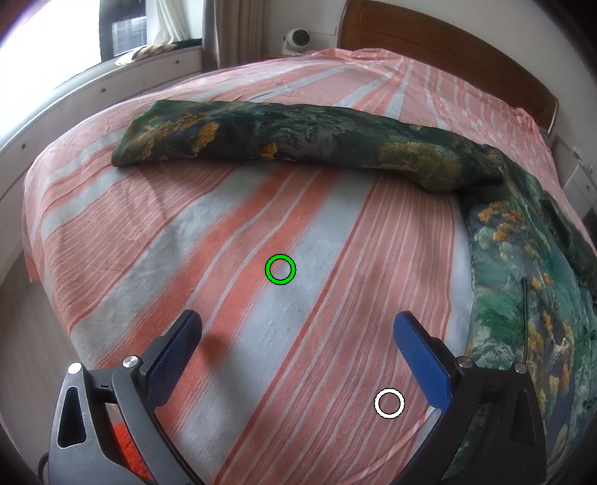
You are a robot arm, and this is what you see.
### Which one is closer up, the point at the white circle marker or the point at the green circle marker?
point at the white circle marker

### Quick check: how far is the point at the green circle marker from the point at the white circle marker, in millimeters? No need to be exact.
95

